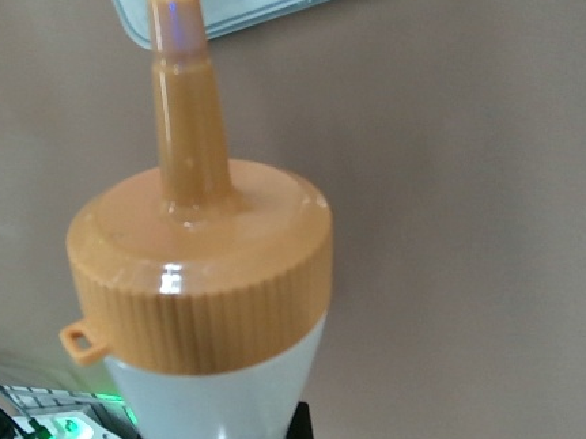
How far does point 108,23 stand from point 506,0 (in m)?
0.249

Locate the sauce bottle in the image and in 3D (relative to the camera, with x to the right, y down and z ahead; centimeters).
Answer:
(204, 318), at (-1.4, 1.6, 8.2)

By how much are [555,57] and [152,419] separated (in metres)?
0.272

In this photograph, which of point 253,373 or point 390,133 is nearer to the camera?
point 253,373

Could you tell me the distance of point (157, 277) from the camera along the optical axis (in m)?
0.082

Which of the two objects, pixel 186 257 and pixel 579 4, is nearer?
pixel 186 257

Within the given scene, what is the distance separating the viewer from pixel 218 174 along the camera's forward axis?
9.6 centimetres

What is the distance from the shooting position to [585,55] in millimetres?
276

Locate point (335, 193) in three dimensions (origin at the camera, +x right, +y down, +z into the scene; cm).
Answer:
(2.8, -1.7, 36.5)

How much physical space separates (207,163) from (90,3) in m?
0.317

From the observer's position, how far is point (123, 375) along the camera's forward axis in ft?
0.307

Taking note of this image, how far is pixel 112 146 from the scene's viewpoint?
0.409m

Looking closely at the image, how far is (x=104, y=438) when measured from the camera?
0.615m

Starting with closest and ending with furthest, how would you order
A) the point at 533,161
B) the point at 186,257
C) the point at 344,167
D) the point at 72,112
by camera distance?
the point at 186,257 → the point at 533,161 → the point at 344,167 → the point at 72,112

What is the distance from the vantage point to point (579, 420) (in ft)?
1.287

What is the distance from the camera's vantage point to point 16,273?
541mm

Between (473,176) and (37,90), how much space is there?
1.079 ft

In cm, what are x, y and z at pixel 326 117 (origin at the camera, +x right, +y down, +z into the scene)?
(2.1, -6.5, 33.9)
